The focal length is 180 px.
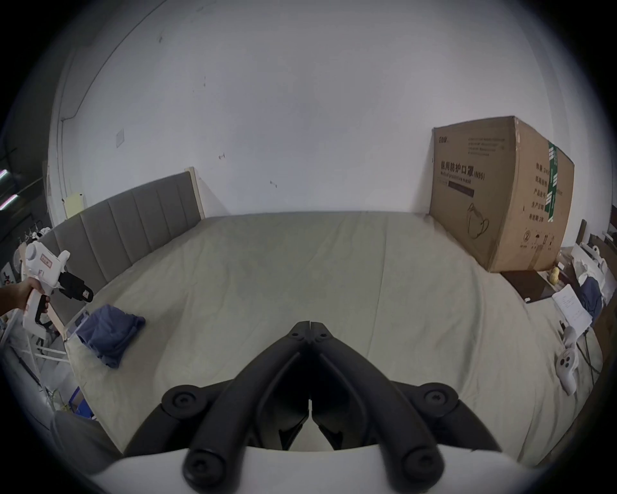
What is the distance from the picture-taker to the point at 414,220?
81.4 cm

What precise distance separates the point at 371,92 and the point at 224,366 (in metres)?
1.208

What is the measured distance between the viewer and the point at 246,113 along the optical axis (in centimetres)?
84.6

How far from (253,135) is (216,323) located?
1.001 meters

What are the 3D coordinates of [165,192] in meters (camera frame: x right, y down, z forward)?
(-0.840, -0.325, 0.835)

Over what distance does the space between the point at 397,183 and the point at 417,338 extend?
871 mm

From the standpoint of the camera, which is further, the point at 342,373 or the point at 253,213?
the point at 253,213

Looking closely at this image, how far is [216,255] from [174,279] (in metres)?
0.185

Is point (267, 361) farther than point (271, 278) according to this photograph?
No

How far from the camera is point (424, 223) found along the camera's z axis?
778mm

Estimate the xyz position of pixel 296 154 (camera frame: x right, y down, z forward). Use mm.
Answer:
(-64, -516, 934)

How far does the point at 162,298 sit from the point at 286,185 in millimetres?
855

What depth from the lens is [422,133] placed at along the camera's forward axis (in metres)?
0.741

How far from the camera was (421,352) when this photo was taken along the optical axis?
252 mm

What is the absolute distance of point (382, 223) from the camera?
0.797 meters

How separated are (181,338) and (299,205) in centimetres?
91.6

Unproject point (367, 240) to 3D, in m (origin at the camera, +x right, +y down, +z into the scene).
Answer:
(0.220, -0.026, 0.657)

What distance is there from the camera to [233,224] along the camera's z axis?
962 mm

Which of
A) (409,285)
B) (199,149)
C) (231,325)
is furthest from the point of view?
(199,149)

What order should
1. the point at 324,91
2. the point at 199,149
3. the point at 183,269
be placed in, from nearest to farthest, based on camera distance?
the point at 183,269
the point at 324,91
the point at 199,149

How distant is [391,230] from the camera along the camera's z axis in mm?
723

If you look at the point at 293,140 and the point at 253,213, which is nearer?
the point at 293,140

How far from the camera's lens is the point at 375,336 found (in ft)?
0.992
